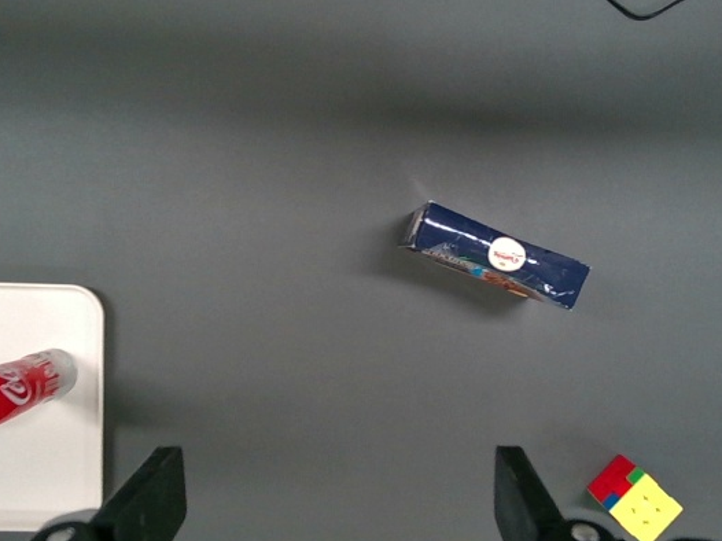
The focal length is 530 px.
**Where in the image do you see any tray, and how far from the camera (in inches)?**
(18, 460), 22.6 inches

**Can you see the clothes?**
No.

